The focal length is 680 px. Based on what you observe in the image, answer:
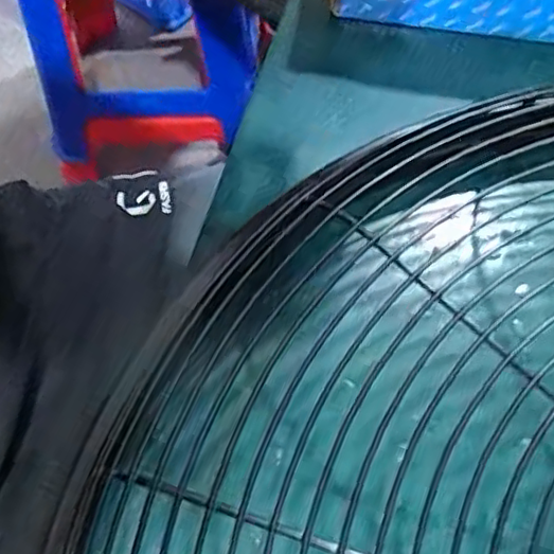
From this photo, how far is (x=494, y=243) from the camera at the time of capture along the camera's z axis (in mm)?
292

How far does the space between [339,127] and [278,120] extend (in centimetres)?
2.9

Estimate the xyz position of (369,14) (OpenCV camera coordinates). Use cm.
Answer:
(4.7, -13.5, 34.1)

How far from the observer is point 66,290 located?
0.42 metres

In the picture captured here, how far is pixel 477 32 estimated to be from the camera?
13.42 inches

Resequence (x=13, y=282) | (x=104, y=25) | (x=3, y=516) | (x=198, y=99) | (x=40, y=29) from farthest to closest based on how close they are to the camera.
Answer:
(x=104, y=25) > (x=198, y=99) > (x=40, y=29) > (x=13, y=282) > (x=3, y=516)

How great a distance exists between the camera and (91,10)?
1.18 m

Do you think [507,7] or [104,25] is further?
[104,25]

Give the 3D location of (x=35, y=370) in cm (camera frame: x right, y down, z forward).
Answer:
(-14.0, 5.3, 39.1)

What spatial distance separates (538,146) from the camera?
28.9 cm

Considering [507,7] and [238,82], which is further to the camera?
[238,82]

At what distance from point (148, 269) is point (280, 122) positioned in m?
0.17

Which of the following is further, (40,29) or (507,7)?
(40,29)

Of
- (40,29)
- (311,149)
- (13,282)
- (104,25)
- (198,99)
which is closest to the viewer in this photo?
(311,149)

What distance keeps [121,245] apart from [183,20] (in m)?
0.92

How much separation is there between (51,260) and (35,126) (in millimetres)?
950

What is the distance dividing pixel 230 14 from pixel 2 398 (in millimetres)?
679

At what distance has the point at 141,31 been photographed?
1.30 m

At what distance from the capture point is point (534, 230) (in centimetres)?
28.9

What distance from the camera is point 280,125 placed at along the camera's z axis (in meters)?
0.32

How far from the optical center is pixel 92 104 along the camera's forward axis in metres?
1.02

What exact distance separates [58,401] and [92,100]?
2.448 ft

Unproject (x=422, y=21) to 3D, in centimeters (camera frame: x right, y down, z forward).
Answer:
(7.3, -13.0, 33.9)
